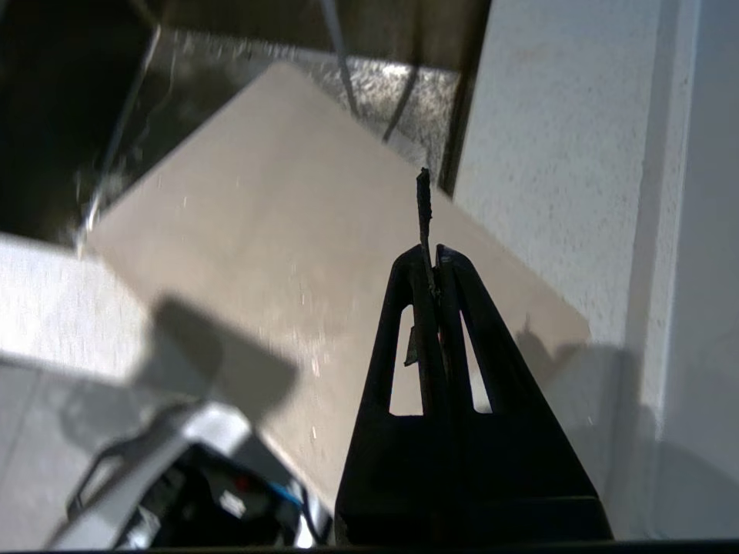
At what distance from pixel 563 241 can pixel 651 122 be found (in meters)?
0.129

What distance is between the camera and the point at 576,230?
407 millimetres

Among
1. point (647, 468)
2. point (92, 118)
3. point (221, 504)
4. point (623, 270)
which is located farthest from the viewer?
point (221, 504)

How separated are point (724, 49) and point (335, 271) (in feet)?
1.089

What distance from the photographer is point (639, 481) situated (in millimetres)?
313

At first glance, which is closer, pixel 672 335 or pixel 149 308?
pixel 672 335

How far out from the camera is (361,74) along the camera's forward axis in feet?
2.319

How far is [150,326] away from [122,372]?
4.3 cm

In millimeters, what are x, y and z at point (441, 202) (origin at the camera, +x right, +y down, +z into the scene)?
(61, -62, 420)

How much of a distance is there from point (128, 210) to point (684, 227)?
0.450m

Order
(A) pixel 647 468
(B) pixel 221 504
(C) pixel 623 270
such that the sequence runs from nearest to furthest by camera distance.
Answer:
1. (A) pixel 647 468
2. (C) pixel 623 270
3. (B) pixel 221 504

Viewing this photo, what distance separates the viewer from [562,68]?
17.52 inches

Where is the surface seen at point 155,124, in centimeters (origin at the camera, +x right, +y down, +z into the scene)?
(-31.0, -22.2, 73.4)

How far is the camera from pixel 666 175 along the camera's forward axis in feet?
1.204

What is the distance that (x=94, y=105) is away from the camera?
71.9 centimetres

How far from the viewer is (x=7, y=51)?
58.6 cm

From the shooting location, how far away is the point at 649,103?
424 mm

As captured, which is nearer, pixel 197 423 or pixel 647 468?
pixel 647 468

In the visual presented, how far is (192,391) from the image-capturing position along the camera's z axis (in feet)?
1.339

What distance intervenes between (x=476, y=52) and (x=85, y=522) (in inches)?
43.01

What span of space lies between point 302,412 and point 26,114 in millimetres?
533

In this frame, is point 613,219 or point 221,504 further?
point 221,504

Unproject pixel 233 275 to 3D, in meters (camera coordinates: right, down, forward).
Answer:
(-0.114, -0.001, 0.425)
